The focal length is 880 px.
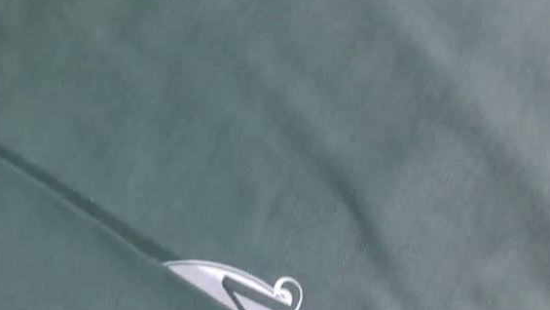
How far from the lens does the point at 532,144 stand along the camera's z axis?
0.891ft

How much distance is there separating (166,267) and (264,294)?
0.095 feet

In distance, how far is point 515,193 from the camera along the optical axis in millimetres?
267

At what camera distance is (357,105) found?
270 mm

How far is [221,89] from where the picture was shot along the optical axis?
0.27 meters

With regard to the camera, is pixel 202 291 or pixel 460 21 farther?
pixel 460 21

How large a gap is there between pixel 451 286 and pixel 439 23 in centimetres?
8.1

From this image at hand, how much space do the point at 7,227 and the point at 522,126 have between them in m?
0.15

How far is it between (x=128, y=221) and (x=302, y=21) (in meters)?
0.08

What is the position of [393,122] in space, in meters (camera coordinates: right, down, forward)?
(0.035, -0.010, 0.270)

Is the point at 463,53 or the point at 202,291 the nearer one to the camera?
the point at 202,291

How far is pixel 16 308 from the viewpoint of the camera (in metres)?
0.24

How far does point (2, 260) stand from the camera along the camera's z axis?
0.25m

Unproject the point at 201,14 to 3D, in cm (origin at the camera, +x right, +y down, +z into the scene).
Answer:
(-2.3, -4.4, 27.4)

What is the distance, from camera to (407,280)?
0.844ft

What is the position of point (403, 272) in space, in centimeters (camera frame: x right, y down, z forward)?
(3.7, 3.4, 25.8)

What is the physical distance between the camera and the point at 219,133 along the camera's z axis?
0.866 feet

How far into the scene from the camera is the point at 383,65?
0.27m

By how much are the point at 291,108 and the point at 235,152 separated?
2.2cm

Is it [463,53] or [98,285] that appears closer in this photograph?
[98,285]

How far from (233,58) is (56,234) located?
7.5 cm
